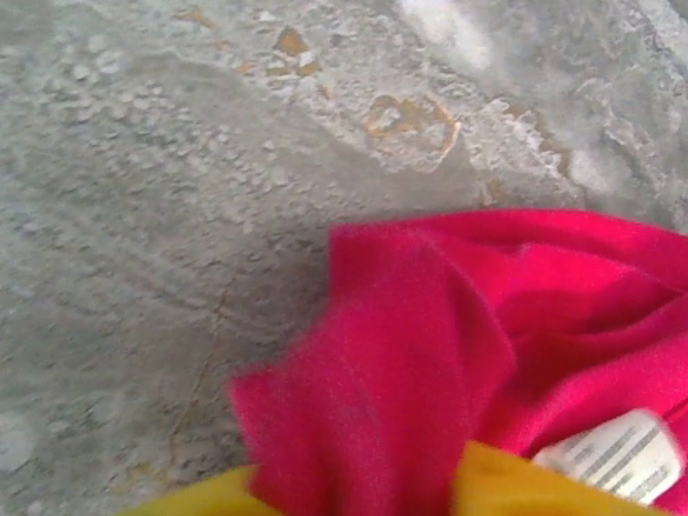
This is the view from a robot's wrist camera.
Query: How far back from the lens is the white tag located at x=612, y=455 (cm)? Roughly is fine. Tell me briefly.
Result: Around 10cm.
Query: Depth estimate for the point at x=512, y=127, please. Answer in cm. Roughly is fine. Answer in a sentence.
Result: I'd estimate 12cm.
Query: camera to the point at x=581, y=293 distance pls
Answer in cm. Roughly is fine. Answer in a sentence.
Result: The point at x=581, y=293 sits about 13cm away.
